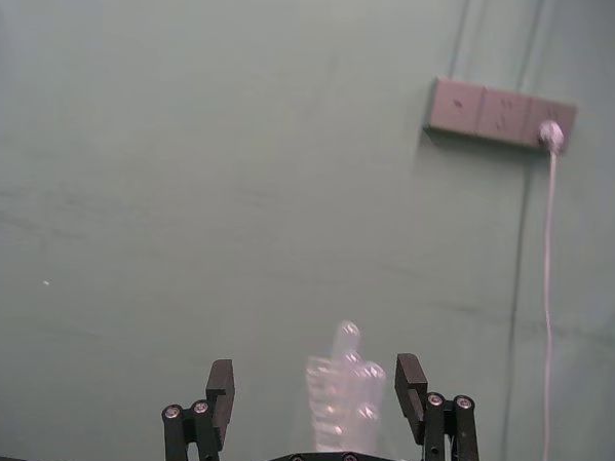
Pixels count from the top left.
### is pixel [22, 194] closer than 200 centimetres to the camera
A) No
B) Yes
B) Yes

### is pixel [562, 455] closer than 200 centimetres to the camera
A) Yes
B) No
A) Yes

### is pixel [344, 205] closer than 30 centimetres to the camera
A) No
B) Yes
A) No

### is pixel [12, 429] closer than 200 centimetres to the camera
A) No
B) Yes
B) Yes

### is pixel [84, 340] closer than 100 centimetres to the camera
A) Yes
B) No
A) Yes

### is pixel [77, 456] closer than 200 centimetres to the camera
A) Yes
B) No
A) Yes

